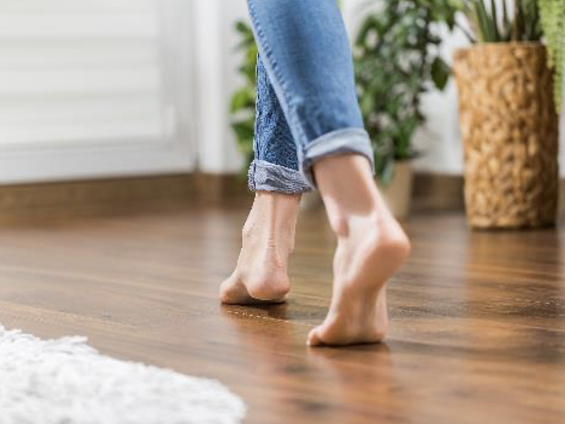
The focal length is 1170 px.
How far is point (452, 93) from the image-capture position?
10.2 feet

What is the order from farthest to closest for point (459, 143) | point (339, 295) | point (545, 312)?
1. point (459, 143)
2. point (545, 312)
3. point (339, 295)

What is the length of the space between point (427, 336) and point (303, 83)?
35cm

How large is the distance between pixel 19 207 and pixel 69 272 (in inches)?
46.6

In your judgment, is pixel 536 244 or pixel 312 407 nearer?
pixel 312 407

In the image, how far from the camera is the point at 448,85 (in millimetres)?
3098

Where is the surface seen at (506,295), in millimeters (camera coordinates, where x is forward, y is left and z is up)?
(1618, -311, -115)

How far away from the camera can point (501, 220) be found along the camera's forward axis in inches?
100

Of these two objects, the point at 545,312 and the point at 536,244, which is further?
the point at 536,244

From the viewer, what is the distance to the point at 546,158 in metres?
2.56

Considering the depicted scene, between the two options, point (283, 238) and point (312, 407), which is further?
point (283, 238)

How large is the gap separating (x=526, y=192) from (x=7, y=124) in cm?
135

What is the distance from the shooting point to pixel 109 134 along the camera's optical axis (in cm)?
325

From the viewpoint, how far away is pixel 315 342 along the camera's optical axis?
1.27m

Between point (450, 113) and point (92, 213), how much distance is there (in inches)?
39.2

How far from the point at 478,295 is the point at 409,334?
1.04 feet

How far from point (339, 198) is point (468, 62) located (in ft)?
4.83

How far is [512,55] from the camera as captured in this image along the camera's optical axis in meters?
2.52

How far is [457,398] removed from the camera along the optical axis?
3.40 ft

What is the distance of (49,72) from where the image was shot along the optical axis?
3101mm

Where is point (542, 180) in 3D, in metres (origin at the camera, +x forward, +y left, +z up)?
(2.56, -0.57, 0.07)

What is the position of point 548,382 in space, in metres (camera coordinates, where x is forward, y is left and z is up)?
(1.09, -0.25, -0.16)

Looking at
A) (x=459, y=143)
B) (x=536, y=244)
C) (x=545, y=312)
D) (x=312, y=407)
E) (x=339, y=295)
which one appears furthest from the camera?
(x=459, y=143)
